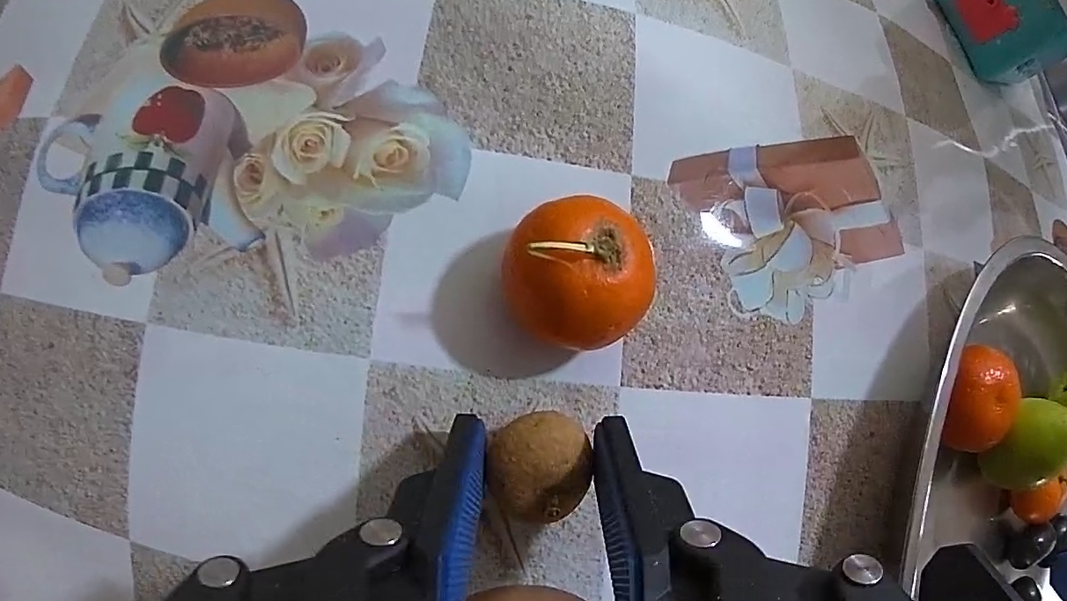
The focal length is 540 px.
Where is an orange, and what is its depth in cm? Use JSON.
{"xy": [579, 265], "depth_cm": 11.3}
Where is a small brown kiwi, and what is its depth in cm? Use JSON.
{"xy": [535, 456], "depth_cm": 11.2}
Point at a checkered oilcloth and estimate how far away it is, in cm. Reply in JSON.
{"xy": [144, 170], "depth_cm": 12.5}
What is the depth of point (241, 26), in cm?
13.9
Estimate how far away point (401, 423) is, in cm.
12.8
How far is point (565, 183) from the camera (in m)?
0.149
